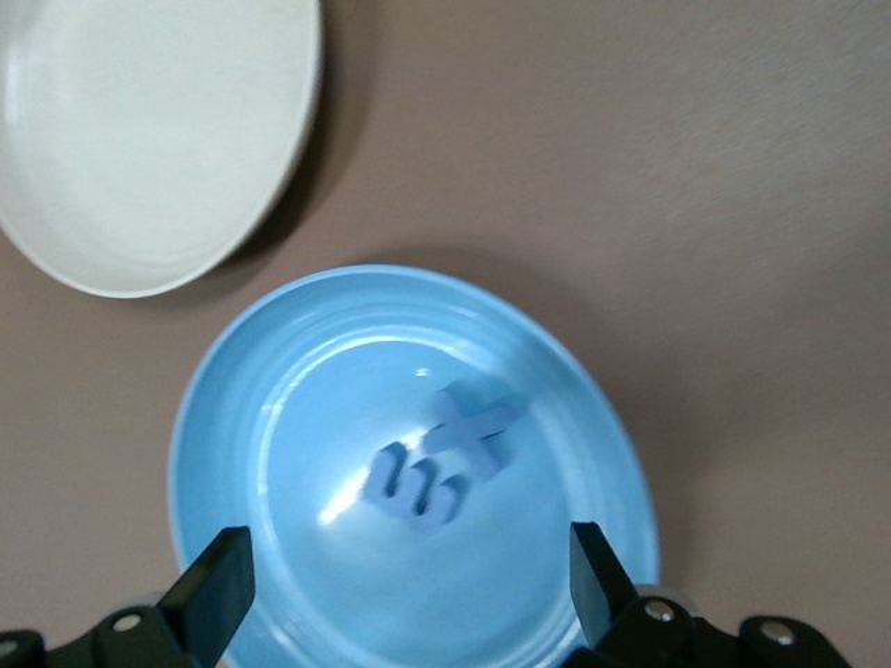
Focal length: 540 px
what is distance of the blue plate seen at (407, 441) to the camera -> approx. 22.1 cm
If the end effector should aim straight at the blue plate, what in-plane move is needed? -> left: 0.6 cm; up: 1.0 cm
